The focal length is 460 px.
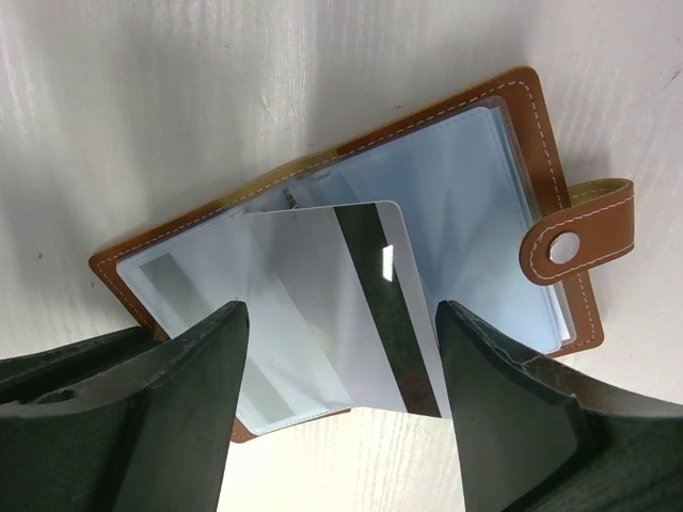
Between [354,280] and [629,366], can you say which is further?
[629,366]

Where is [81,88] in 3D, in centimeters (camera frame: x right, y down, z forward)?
(-7.9, -5.1, 14.0)

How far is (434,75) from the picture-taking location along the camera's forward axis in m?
0.132

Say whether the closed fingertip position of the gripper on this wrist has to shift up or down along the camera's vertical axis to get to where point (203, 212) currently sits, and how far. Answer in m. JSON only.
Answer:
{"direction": "up", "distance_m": 0.032}

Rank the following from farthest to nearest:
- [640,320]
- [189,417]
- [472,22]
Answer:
[640,320]
[472,22]
[189,417]

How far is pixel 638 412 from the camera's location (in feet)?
0.199

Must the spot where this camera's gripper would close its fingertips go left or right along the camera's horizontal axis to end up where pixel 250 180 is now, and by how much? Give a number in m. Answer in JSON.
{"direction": "left", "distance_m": 0.029}

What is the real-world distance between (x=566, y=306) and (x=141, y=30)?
16.5 centimetres

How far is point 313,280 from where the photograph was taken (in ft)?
0.505

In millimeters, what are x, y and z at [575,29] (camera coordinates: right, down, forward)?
(64, -62, 125)

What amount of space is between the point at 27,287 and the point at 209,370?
0.383 ft

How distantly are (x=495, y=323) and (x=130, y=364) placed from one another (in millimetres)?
124

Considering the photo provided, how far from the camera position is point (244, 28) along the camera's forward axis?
0.129m

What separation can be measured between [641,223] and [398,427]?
127 mm

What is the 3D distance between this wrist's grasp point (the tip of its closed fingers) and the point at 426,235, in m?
0.038

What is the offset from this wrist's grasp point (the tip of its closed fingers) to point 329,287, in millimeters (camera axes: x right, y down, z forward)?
(-4, -7, 4)

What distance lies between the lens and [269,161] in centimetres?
14.7

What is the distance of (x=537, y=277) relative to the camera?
0.137 meters

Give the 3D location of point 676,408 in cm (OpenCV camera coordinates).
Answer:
(4.8, 2.2, 6.6)

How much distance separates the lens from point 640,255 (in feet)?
0.515

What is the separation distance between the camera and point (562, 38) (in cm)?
12.6

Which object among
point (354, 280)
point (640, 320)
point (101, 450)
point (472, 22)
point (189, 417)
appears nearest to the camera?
point (101, 450)

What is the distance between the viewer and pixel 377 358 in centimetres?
16.0

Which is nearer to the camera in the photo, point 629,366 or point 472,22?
point 472,22

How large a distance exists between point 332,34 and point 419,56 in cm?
2.5

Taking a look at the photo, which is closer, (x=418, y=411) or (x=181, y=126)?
(x=181, y=126)

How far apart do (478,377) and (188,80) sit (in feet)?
0.377
